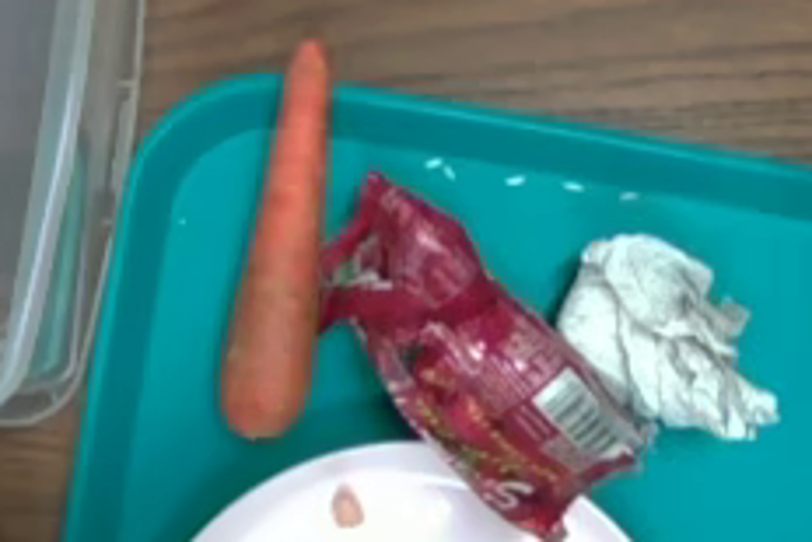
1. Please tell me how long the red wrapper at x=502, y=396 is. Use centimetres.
approx. 11.5 centimetres
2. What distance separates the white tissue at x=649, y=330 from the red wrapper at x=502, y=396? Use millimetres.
approx. 53 millimetres
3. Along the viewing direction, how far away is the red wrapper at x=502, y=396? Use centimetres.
approx. 37.3 centimetres
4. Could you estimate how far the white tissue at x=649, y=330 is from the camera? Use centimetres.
approx. 36.4 centimetres
